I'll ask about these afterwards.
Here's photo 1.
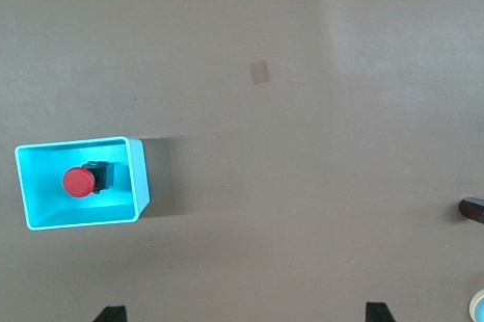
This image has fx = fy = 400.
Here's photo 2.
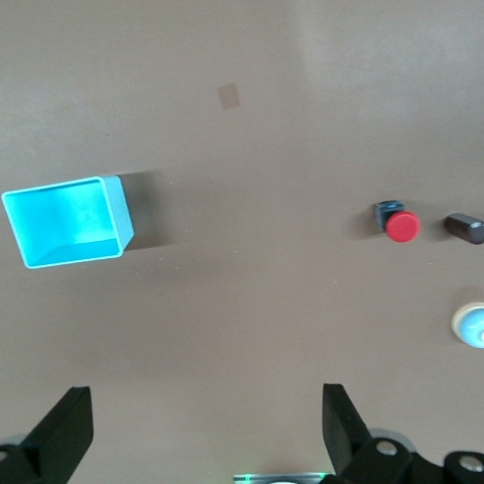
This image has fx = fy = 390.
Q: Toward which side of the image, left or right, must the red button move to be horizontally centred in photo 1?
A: Right
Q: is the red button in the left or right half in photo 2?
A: Right
